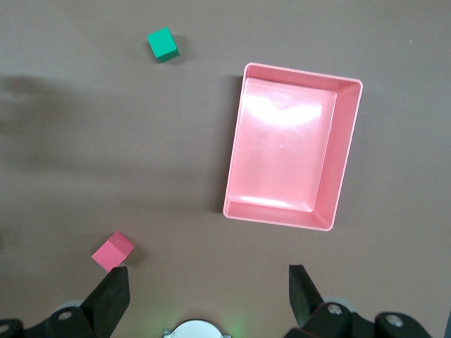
Prompt: Could a parallel gripper set to 7 centimetres close around the green cube? Write 1 for yes and 0 for no.
Response: 1

Prompt: Can I get the width of the pink tray? A rough figure will do.
Response: 26 centimetres

Prompt: In this picture, how far from the camera is the green cube? A rough figure will do.
Response: 58 centimetres

